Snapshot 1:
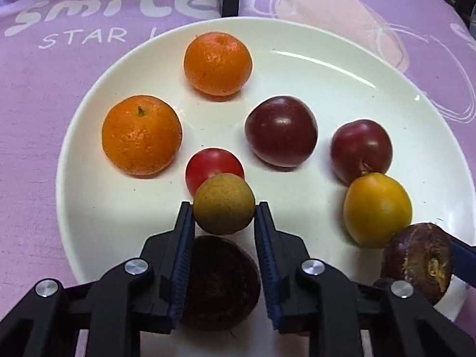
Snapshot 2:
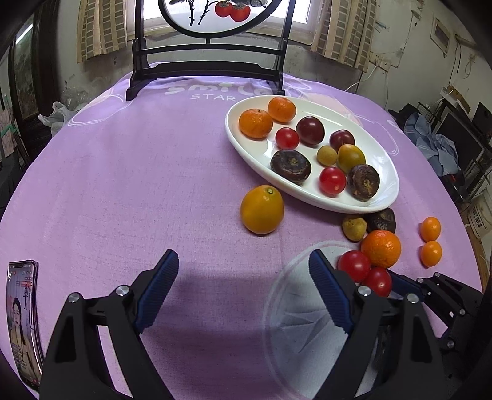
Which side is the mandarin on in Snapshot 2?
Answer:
right
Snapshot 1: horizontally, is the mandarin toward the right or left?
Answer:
left
